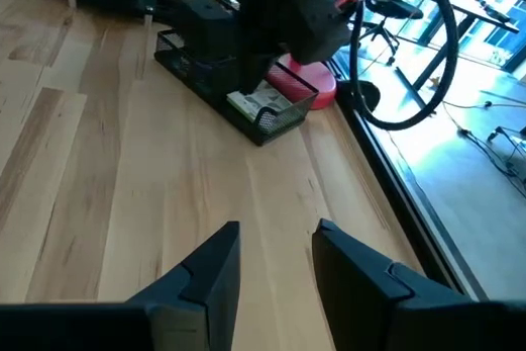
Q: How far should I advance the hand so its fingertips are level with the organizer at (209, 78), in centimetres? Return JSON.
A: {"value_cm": 32.0}
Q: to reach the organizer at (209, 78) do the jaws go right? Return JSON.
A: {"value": false}
